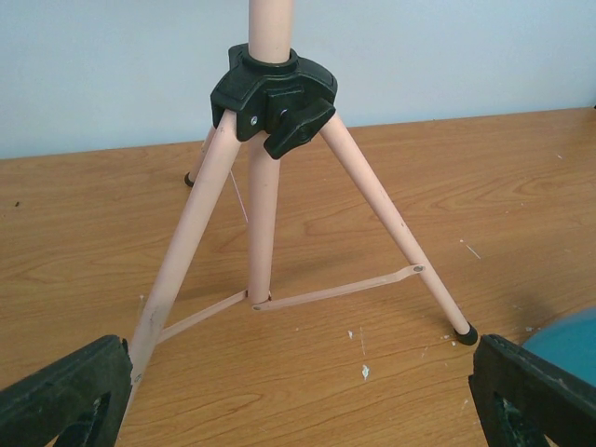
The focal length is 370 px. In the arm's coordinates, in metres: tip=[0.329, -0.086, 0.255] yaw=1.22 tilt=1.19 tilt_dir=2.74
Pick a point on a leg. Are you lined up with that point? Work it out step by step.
Leg: at (264, 168)
Spot straight below the gripper: below the picture
Gap right in the picture ≈ -0.015 m
Gap up in the picture ≈ 0.126 m
Picture right, in the arm's axes = (cos(yaw), sin(yaw)) = (cos(1.22), sin(1.22)) = (0.344, 0.939)
Picture up, in the arm's axes = (-sin(yaw), cos(yaw)) = (-0.939, 0.344)
Move = gap right × picture right + gap up × picture up = -0.015 × (0.344, 0.939) + 0.126 × (-0.939, 0.344) = (-0.123, 0.029) m
Goal = tip + move = (0.329, -0.086) + (-0.123, 0.029) = (0.206, -0.057) m
Distance to move = √((-0.123)² + 0.029²) = 0.126 m
Lined up (within 0.02 m)? 0.126 ≥ 0.02, so no
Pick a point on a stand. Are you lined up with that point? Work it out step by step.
Stand: at (272, 102)
Spot straight below the gripper: below the picture
Gap right in the picture ≈ -0.013 m
Gap up in the picture ≈ 0.107 m
Picture right, in the arm's axes = (cos(yaw), sin(yaw)) = (cos(1.22), sin(1.22)) = (0.344, 0.939)
Picture up, in the arm's axes = (-sin(yaw), cos(yaw)) = (-0.939, 0.344)
Move = gap right × picture right + gap up × picture up = -0.013 × (0.344, 0.939) + 0.107 × (-0.939, 0.344) = (-0.105, 0.025) m
Goal = tip + move = (0.329, -0.086) + (-0.105, 0.025) = (0.224, -0.061) m
Distance to move = √((-0.105)² + 0.025²) = 0.108 m
Lined up (within 0.02 m)? 0.108 ≥ 0.02, so no
